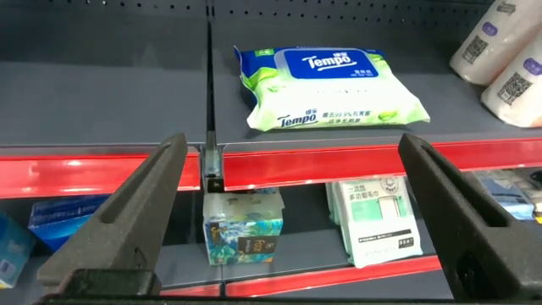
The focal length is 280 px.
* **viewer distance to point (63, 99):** 0.292 m
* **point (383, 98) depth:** 0.294 m
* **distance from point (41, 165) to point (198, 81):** 0.179 m
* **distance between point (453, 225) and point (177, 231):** 0.632 m
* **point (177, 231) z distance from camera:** 0.633 m
